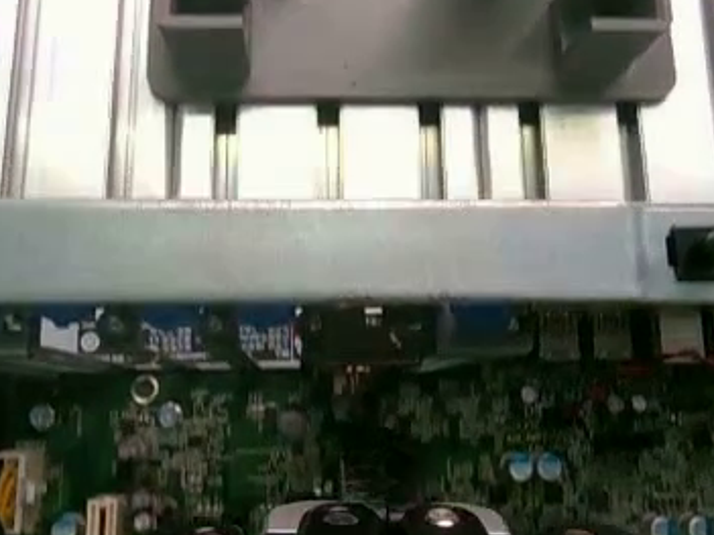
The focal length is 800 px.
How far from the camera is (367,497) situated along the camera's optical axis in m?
0.27

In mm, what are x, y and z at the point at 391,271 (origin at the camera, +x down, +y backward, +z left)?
(0, -127, -5)

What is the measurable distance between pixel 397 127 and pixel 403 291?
19.4cm

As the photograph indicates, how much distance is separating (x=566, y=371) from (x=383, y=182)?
96 millimetres

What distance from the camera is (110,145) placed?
303 millimetres

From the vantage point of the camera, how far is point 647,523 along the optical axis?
26.9 centimetres

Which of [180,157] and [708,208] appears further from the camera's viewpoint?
[180,157]

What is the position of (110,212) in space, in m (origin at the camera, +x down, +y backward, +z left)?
(-0.009, -0.124, 0.039)

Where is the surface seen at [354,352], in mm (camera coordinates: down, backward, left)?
(18, -171, 1)

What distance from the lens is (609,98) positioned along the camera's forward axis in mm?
317

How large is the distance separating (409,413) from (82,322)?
139 millimetres

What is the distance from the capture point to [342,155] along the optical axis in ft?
1.01

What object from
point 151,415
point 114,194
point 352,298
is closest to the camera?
point 352,298

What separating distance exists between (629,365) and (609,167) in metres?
0.08

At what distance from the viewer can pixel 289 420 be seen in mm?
270

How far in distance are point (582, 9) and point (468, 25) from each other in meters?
0.04

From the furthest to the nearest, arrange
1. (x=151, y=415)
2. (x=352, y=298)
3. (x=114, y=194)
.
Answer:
(x=114, y=194), (x=151, y=415), (x=352, y=298)

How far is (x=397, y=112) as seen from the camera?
31.2cm

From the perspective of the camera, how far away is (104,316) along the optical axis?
0.533 feet

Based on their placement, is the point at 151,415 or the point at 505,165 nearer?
the point at 151,415

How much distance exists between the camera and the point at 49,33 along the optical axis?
0.31 meters

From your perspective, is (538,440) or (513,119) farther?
(513,119)

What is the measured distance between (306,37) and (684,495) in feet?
0.70
